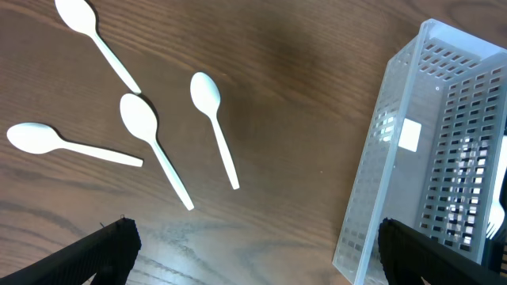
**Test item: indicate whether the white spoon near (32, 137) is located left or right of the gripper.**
left

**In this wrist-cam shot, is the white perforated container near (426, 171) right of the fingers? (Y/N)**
Y

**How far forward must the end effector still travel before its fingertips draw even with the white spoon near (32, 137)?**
roughly 21.7 cm

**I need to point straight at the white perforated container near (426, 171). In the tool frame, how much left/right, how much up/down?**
right by 25.4 cm, then down by 13.3 cm

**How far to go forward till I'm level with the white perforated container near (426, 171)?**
roughly 25.1 cm

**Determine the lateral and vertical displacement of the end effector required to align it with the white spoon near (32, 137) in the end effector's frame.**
left by 27.8 cm, then down by 6.2 cm

